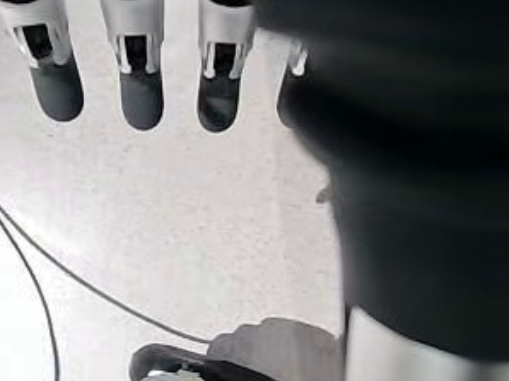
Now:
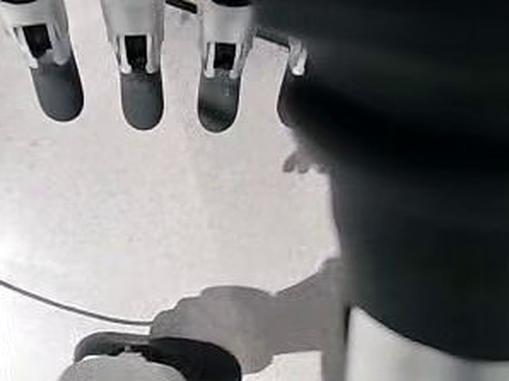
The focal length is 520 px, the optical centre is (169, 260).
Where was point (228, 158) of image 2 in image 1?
[315, 192]
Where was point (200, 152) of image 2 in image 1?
[288, 182]
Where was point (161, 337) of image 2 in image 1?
[218, 360]
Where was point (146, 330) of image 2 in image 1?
[204, 349]
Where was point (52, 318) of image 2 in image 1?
[121, 323]
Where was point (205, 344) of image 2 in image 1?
[261, 375]
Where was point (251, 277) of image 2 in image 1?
[319, 315]
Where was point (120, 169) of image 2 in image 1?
[205, 187]
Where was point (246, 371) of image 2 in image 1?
out of view
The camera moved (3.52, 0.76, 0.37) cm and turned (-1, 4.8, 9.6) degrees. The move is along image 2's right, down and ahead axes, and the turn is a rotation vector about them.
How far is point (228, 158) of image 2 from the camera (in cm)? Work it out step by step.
In image 1: (315, 192)
Lens distortion: small
With the camera's turn undone = (315, 192) rotated by (1, -4.8, -9.6) degrees = (256, 165)
Parallax in x = 256 − 228 = 28 px
Pixels from centre = 256 − 169 = 87 px
Depth = (focal length × move right − pixels from centre × move ahead) ÷ parallax = (520 × 3.52 − 87 × 0.37) ÷ 28 = (1830.4 − 32.19) ÷ 28 = 1798.21 ÷ 28 = 64.2 cm
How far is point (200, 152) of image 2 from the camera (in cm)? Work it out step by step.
In image 1: (288, 182)
Lens distortion: small
With the camera's turn undone = (288, 182) rotated by (1, -4.8, -9.6) degrees = (228, 159)
Parallax in x = 228 − 200 = 28 px
Pixels from centre = 228 − 169 = 59 px
Depth = (focal length × move right − pixels from centre × move ahead) ÷ parallax = (520 × 3.52 − 59 × 0.37) ÷ 28 = (1830.4 − 21.83) ÷ 28 = 1808.57 ÷ 28 = 64.6 cm
